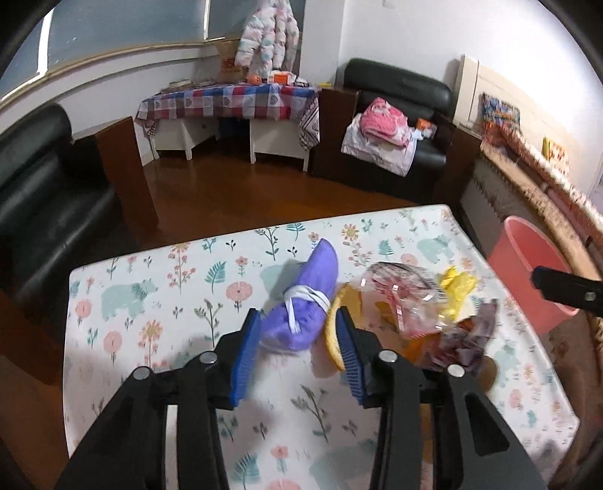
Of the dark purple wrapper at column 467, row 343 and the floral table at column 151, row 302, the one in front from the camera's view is the dark purple wrapper.
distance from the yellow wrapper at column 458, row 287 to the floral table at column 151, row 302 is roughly 30 cm
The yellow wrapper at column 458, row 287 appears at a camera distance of 19 cm.
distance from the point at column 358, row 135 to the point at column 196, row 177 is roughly 100 cm
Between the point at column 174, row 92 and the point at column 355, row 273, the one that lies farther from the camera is the point at column 174, row 92.
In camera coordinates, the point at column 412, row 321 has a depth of 14 cm.
